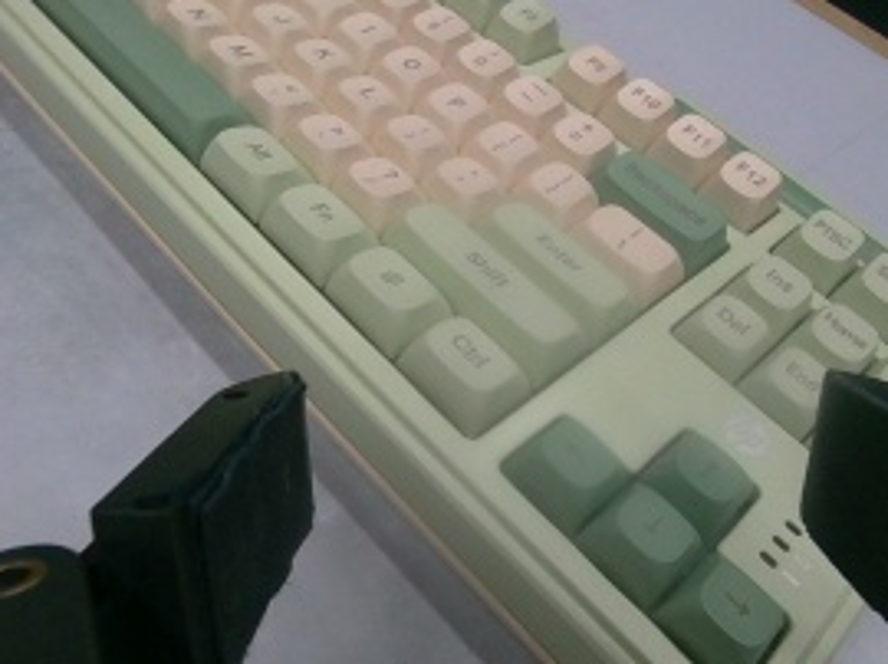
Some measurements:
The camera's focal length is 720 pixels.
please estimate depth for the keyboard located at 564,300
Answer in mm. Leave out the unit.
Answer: 158
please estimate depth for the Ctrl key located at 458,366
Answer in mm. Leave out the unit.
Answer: 139
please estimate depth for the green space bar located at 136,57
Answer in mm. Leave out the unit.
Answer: 173
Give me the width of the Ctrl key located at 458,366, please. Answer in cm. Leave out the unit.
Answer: 2.2
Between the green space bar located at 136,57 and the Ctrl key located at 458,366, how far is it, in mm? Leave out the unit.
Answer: 116
